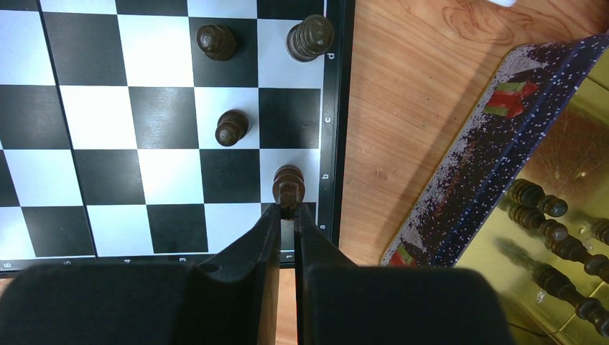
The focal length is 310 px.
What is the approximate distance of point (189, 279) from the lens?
3.8 cm

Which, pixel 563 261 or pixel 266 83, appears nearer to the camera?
pixel 266 83

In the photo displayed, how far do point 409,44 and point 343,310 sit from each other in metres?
0.172

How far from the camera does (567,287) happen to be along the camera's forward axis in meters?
0.210

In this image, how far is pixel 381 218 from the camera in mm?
204

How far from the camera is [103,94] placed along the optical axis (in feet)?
0.489

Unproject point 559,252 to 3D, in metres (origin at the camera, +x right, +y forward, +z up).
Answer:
(0.179, 0.212, -0.057)

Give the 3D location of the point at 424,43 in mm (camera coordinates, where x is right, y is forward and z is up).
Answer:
(69, 171, 71)

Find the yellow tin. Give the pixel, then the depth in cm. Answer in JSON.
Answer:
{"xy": [467, 187], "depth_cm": 16.2}

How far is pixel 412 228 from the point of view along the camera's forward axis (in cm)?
19.2

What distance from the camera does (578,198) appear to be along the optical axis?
0.683ft

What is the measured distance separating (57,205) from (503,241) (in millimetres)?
280

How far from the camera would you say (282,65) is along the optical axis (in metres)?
0.152

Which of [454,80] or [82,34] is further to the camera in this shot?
[454,80]

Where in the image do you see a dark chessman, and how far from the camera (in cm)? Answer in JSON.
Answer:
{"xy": [289, 185], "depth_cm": 15.4}

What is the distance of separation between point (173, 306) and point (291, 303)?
201 millimetres

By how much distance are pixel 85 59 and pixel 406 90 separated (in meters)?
0.166

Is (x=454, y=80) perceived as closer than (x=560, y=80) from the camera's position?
No

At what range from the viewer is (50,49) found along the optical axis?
0.141m
